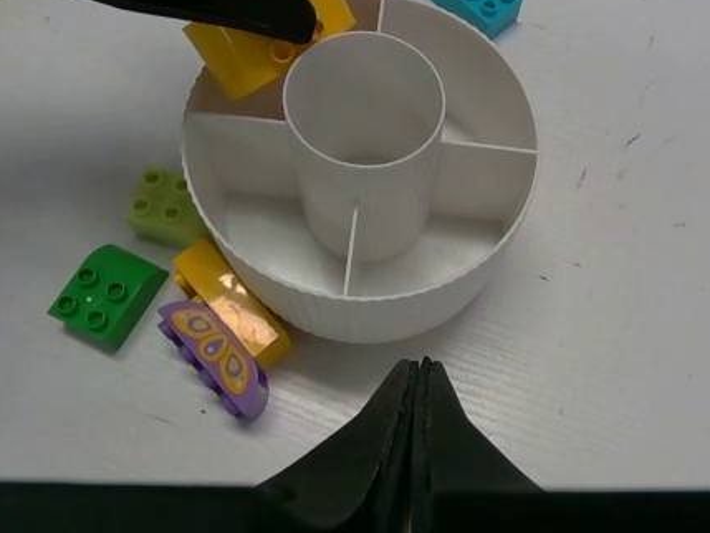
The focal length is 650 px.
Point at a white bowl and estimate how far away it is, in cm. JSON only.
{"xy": [398, 305], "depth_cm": 25.8}
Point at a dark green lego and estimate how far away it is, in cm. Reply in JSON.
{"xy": [110, 295], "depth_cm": 31.0}
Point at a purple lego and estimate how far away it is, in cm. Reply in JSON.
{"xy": [215, 353], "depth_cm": 29.6}
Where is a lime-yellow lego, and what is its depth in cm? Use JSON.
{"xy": [163, 202], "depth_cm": 32.9}
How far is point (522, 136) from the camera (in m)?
0.294
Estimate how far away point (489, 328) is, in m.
0.348
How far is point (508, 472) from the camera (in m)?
0.087
